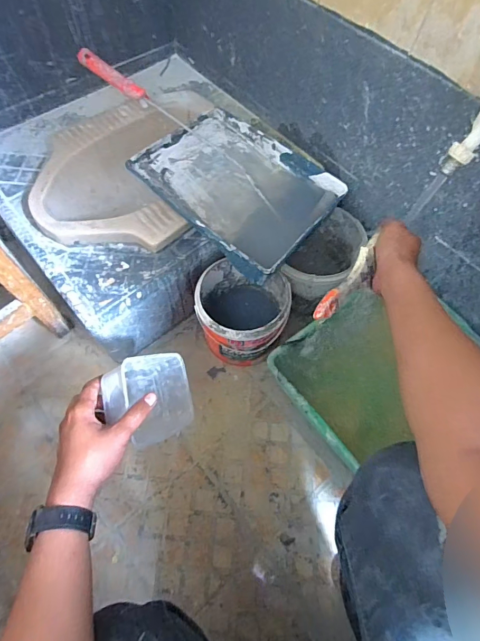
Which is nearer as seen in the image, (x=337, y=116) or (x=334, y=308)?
(x=334, y=308)

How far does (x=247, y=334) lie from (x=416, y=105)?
48.3cm

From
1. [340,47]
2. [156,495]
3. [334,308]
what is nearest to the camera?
[334,308]

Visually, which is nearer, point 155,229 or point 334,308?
point 334,308

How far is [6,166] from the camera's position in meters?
0.863

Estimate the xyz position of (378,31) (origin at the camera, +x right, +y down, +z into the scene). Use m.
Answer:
(0.222, -0.462, 0.599)

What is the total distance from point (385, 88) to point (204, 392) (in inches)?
26.81

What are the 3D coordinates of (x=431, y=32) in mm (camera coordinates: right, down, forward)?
(280, -421, 546)

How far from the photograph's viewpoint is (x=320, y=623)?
668 mm

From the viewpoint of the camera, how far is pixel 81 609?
0.337 metres

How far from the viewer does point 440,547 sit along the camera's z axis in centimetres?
32.3

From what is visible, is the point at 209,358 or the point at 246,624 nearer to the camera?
the point at 246,624

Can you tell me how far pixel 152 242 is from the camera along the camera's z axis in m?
0.740

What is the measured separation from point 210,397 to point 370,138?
62.2 centimetres

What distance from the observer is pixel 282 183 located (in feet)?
2.727

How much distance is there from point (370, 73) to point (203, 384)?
2.240 ft

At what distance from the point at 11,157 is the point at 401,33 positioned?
83.2cm

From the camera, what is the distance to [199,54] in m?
0.980

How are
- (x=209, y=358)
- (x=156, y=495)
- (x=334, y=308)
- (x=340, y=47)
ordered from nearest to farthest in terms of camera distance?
(x=334, y=308)
(x=340, y=47)
(x=156, y=495)
(x=209, y=358)

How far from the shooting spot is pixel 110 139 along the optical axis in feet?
2.842

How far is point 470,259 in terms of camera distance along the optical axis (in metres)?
0.729

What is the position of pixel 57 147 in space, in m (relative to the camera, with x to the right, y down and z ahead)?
(-0.400, -0.381, 0.832)

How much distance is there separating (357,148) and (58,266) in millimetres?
648
